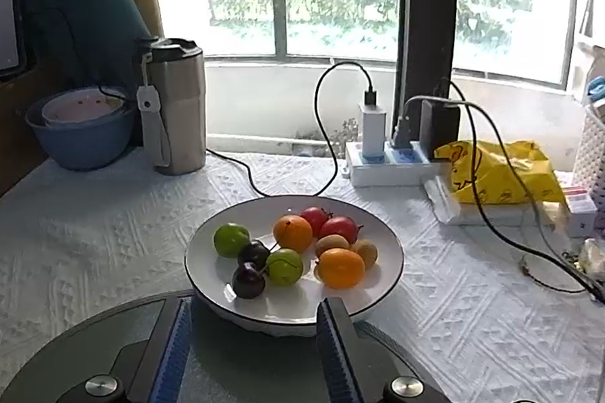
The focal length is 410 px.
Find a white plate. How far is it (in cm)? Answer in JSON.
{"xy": [286, 310], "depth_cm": 30.3}
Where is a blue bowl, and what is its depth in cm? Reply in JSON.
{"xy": [92, 144], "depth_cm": 49.8}
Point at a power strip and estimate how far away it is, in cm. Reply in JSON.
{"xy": [401, 165], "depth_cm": 45.6}
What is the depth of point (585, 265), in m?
0.293
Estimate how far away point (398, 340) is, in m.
0.279
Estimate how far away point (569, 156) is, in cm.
161.0
